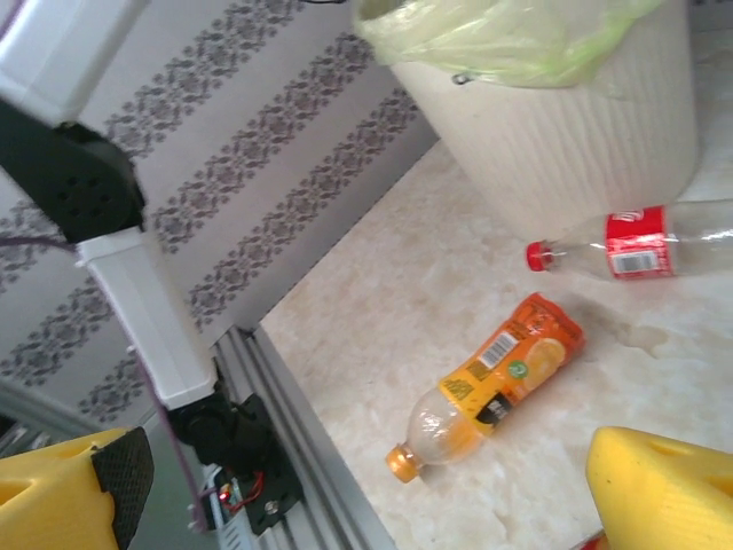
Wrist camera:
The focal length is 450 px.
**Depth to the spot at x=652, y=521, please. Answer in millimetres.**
74

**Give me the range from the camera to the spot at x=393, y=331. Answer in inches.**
22.4

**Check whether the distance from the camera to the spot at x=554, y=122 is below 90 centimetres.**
Yes

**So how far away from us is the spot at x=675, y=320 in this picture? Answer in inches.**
14.7

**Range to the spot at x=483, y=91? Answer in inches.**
14.1

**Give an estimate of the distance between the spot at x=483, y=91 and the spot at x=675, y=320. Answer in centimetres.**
24.8

